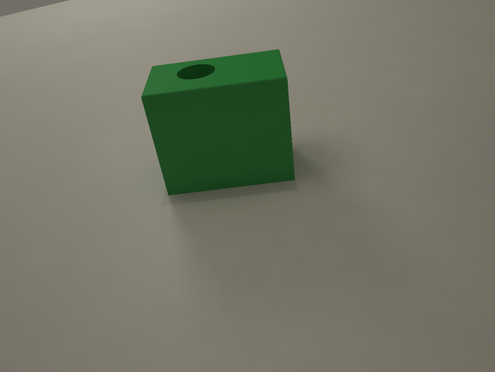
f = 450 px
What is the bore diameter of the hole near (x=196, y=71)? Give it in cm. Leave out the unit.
2
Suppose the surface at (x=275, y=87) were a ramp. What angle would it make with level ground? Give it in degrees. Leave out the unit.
90
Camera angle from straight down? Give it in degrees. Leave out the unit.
55
